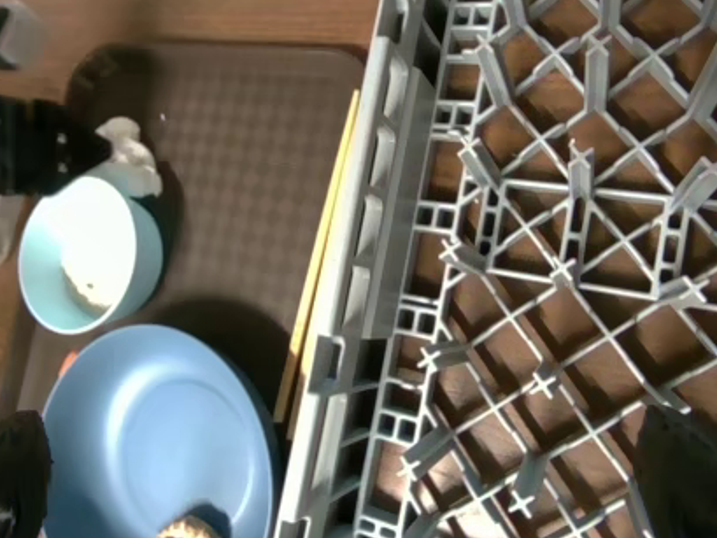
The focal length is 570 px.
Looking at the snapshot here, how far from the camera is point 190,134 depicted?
0.453m

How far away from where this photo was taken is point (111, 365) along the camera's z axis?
42.0 cm

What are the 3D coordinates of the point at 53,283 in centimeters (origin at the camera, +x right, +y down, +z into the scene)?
(-24.9, 1.1, 45.8)

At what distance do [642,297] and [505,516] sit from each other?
0.491ft

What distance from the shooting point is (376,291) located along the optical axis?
33.0 cm

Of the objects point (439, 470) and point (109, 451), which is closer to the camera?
point (439, 470)

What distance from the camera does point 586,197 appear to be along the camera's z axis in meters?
0.325

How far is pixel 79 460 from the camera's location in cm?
43.0

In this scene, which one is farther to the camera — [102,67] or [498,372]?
[102,67]

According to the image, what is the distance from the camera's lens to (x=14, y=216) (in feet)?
1.678

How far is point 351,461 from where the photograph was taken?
1.169 feet

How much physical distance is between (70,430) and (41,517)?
388 millimetres

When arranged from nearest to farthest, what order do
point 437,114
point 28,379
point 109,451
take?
point 437,114 → point 109,451 → point 28,379

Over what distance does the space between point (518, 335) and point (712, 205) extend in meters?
0.126

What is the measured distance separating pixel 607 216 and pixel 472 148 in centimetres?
10.5

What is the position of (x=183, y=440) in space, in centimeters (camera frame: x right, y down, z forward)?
(-13.0, 12.7, 42.3)

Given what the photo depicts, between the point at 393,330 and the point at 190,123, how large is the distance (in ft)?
0.792

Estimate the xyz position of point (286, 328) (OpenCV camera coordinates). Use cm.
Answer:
(-5.1, 4.2, 40.4)

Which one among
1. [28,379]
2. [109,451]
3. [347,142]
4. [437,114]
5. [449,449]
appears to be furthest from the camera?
[28,379]

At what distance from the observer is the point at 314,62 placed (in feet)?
1.364

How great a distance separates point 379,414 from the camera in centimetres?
35.9

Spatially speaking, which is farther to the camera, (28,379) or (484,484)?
(28,379)

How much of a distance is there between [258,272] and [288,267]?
25 mm
